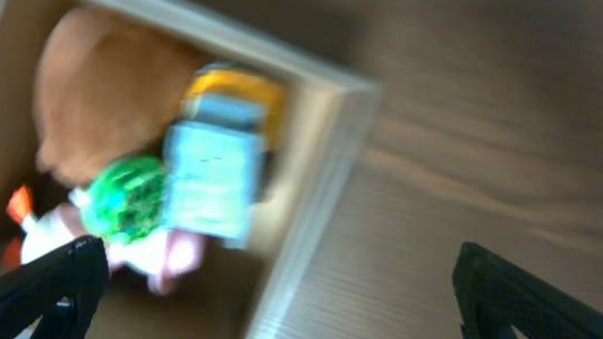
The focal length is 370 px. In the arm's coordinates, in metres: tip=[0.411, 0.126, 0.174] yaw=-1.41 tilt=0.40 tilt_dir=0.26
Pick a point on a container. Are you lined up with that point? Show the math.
Container: at (231, 303)
Going straight down, the gripper lands at: (287, 173)
Gap right in the picture ≈ -0.043 m
Gap up in the picture ≈ -0.103 m
Picture right, in the arm's axes = (cos(yaw), sin(yaw)) = (cos(-1.41), sin(-1.41)) = (0.160, -0.987)
Picture up, in the arm's axes = (-sin(yaw), cos(yaw)) = (0.987, 0.160)
Move = gap right × picture right + gap up × picture up = -0.043 × (0.160, -0.987) + (-0.103) × (0.987, 0.160) = (-0.109, 0.026) m
New position = tip + move = (0.411, 0.126) + (-0.109, 0.026) = (0.302, 0.152) m
Length of the move = √((-0.109)² + 0.026²) = 0.112 m
Lined up (within 0.02 m)? 0.112 ≥ 0.02, so no
